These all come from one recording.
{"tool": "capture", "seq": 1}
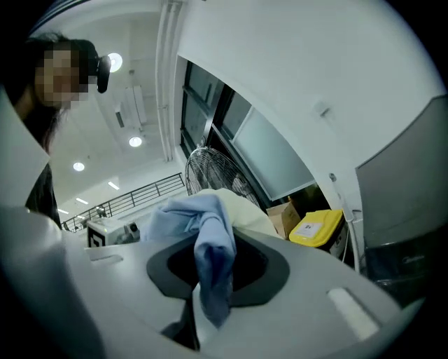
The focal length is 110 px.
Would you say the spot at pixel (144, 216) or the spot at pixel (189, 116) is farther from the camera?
My answer is the spot at pixel (144, 216).
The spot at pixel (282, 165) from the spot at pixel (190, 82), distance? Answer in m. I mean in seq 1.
~3.15 m
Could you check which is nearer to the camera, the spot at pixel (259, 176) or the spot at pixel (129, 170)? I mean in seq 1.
The spot at pixel (259, 176) is nearer.
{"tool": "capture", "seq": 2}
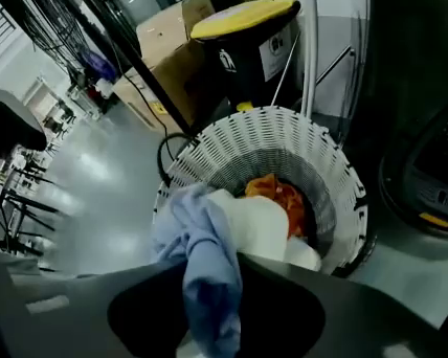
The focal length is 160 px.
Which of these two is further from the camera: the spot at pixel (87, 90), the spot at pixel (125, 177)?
Farther: the spot at pixel (87, 90)
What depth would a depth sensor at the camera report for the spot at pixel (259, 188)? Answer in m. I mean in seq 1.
The camera is 1.65 m from the spot at pixel (259, 188).
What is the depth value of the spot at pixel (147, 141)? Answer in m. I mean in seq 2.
Approximately 1.11 m.
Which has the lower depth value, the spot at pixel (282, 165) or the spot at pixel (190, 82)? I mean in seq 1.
It's the spot at pixel (282, 165).
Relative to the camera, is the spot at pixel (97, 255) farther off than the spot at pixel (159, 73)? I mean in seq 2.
Yes
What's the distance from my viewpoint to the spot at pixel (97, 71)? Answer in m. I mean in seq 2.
Its depth is about 1.73 m.
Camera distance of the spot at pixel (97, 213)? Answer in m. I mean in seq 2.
0.93 m, roughly.
